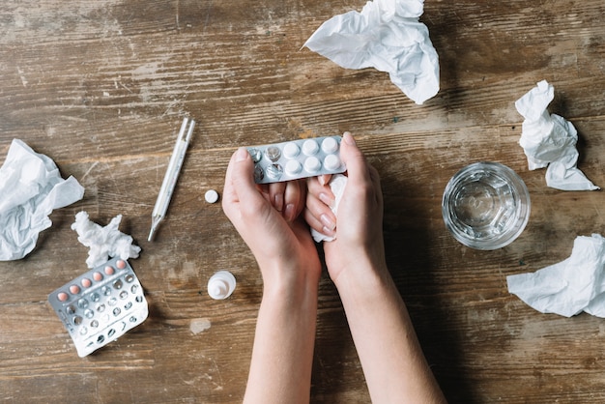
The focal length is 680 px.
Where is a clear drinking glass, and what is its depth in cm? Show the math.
Pixel: (486, 206)
Endpoints: (444, 220), (528, 191)
Apparent size = sqrt((528 - 444)^2 + (220 - 191)^2) = 89 px
True size: about 8.2 cm
Depth = focal length * true size / apparent size = 680 * 8.2 / 89 = 62.7 cm
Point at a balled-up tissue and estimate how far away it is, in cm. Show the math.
Pixel: (550, 141)
Endpoints: (529, 91), (572, 189)
Apparent size = sqrt((572 - 529)^2 + (189 - 91)^2) = 107 px
True size: about 9.8 cm
Depth = focal length * true size / apparent size = 680 * 9.8 / 107 = 62.3 cm
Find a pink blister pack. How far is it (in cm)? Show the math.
Pixel: (100, 305)
Endpoints: (66, 329), (137, 278)
Apparent size = sqrt((137 - 66)^2 + (329 - 278)^2) = 87 px
True size: about 8.0 cm
Depth = focal length * true size / apparent size = 680 * 8.0 / 87 = 62.5 cm
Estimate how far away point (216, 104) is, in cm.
63.3
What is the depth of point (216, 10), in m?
0.636
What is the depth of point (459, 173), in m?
0.624
